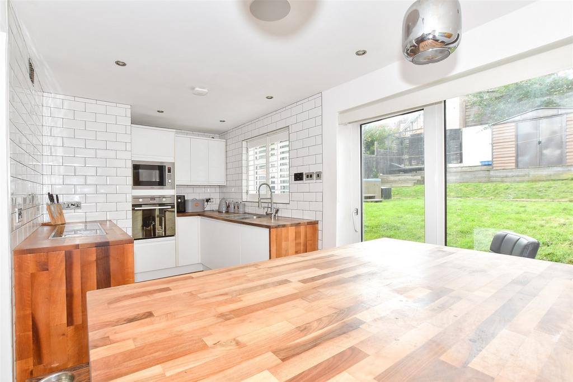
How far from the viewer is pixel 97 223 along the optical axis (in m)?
3.02

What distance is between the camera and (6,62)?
4.63ft

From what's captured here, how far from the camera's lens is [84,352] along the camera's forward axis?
1.61m

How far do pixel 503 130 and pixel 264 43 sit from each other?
187cm

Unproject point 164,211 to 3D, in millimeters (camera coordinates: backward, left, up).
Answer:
(-3971, 1743, -287)

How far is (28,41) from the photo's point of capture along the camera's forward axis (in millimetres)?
2016

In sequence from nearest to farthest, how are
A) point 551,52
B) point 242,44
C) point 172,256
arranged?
point 551,52, point 242,44, point 172,256

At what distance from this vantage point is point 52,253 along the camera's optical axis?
5.11ft

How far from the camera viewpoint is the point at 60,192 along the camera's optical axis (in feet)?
10.1

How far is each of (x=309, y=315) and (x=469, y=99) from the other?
227 cm

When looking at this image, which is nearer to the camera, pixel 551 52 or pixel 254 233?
pixel 551 52

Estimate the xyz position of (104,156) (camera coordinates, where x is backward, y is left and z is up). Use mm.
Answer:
(-3350, 2191, 417)

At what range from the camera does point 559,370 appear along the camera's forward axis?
0.51m

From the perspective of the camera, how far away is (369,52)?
2.23 metres

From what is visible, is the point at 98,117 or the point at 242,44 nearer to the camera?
the point at 242,44

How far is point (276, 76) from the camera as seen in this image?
270 cm

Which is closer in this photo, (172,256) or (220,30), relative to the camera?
(220,30)

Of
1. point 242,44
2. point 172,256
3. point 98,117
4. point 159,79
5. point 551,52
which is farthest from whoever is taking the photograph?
point 172,256

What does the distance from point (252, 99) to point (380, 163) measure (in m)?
1.68

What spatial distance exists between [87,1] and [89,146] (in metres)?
2.06

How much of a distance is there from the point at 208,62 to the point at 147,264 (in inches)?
110

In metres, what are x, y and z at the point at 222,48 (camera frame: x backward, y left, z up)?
(-2.16, 0.49, 1.10)

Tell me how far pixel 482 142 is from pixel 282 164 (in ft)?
7.36
